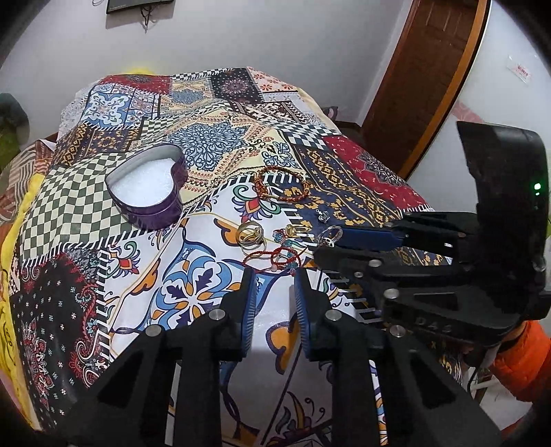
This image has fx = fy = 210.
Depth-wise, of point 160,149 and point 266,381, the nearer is point 266,381.
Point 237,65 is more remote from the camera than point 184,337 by 105.0 centimetres.
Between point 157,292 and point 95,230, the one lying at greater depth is point 95,230.
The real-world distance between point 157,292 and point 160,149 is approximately 17.5 centimetres.
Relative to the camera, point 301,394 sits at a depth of 8.3 centimetres.
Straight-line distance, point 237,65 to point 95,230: 141.0 centimetres.
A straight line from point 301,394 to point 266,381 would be 2.1 centimetres long.
